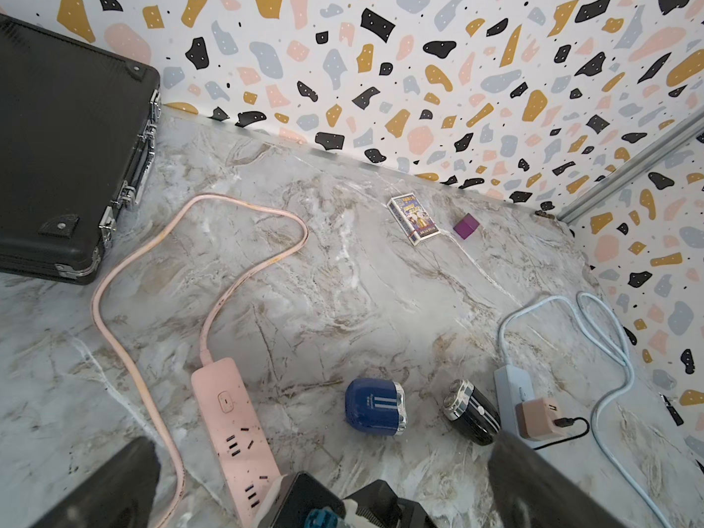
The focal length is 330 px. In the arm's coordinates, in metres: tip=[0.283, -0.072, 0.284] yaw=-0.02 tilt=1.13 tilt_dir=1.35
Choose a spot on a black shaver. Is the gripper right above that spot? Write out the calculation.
Black shaver: pixel (472, 413)
Going straight down, the gripper lands at: (208, 497)
Offset right in the image ~ 0.294 m
Offset up in the image ~ 0.082 m
Image right, in the arm's axes = (cos(yaw), sin(yaw)) = (cos(-0.02), sin(-0.02)) = (1.000, -0.020)
Image up, in the arm's axes = (-sin(yaw), cos(yaw)) = (0.020, 1.000)
Move = offset right * image right + offset up * image up = 0.294 * (1.000, -0.020) + 0.082 * (0.020, 1.000) = (0.296, 0.076) m
Goal = tip + move = (0.283, -0.072) + (0.296, 0.076) = (0.579, 0.004) m
Distance to move = sqrt(0.296**2 + 0.076**2) = 0.306 m
Lined up (within 0.02 m)? 0.306 >= 0.02, so no
